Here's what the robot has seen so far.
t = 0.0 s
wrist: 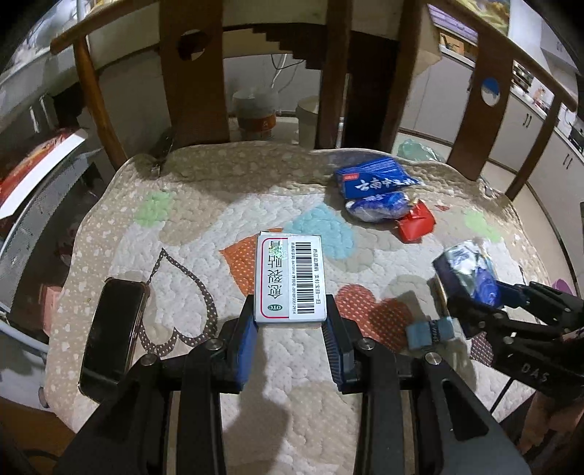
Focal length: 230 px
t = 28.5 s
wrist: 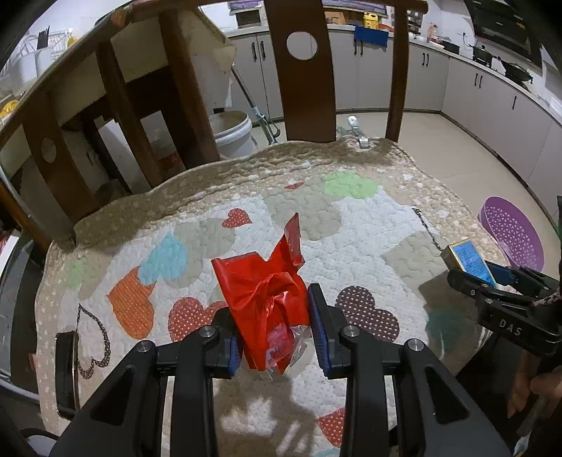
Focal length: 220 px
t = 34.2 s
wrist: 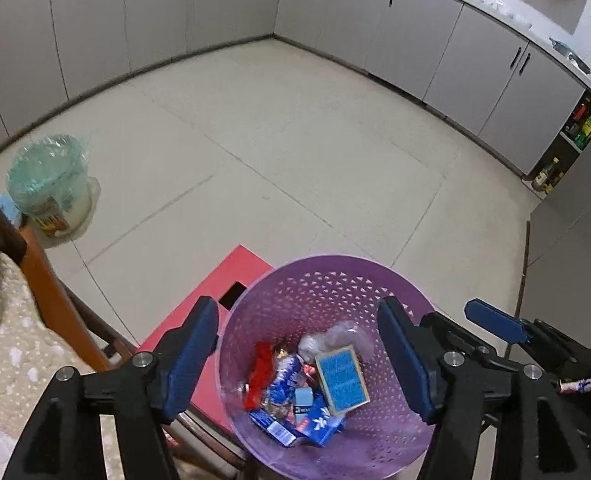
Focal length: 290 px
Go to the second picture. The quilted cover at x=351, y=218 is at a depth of 29 centimeters.
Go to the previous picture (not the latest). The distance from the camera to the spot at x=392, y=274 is 23 centimeters.
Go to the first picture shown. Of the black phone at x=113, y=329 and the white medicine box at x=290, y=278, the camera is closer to the white medicine box.
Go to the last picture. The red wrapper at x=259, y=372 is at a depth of 35 centimeters.
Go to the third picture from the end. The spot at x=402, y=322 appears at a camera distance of 20 centimeters.
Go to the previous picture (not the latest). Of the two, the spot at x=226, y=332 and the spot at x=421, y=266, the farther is the spot at x=421, y=266.
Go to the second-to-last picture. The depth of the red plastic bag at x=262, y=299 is 9 centimeters.
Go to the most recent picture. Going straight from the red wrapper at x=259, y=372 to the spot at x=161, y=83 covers 142 centimeters.
